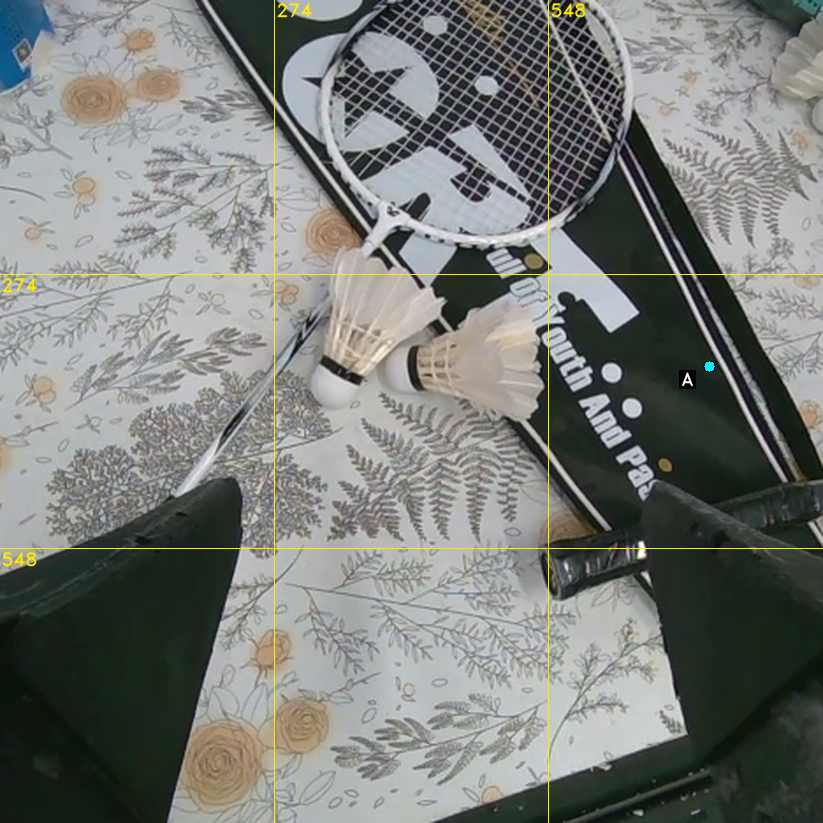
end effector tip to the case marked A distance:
0.323 m.
